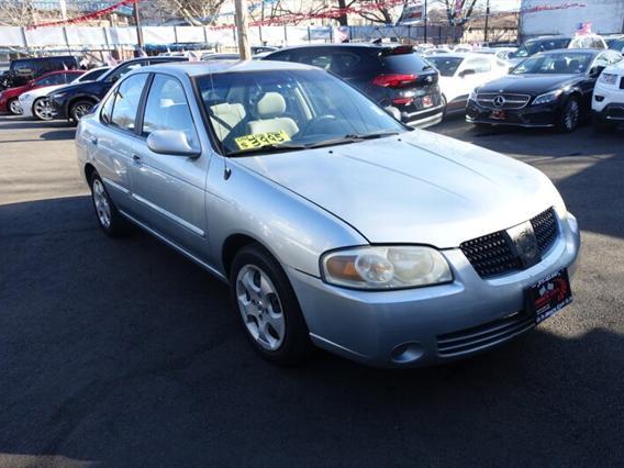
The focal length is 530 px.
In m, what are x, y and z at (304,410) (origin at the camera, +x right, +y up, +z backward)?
(-0.04, -0.89, -2.68)

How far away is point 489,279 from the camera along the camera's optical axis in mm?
2449

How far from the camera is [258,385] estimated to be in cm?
290

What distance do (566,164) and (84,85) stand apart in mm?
11819

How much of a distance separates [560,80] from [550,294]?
7.93 meters

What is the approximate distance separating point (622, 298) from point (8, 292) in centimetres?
452

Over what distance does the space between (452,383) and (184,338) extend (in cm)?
168

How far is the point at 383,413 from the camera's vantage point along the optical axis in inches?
104

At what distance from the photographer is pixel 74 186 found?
7.66 meters

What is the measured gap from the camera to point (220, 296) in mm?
3962

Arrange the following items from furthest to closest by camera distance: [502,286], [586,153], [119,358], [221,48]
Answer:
[221,48] > [586,153] > [119,358] > [502,286]

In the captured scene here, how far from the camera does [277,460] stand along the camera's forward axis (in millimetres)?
2365

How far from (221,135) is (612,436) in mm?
2632

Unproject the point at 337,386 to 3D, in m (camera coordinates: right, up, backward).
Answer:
(0.14, -0.81, -2.85)

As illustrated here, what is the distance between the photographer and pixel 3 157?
1020 centimetres

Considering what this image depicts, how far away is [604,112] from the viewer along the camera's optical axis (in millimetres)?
8164

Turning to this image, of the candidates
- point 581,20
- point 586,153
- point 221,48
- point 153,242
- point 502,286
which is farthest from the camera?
point 581,20

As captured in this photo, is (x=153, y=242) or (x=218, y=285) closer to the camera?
(x=218, y=285)

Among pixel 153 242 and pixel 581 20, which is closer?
pixel 153 242

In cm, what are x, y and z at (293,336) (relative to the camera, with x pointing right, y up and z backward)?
(-9, -53, -276)

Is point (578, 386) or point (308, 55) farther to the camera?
point (308, 55)

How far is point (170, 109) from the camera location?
12.5ft

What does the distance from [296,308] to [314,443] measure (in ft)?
2.09
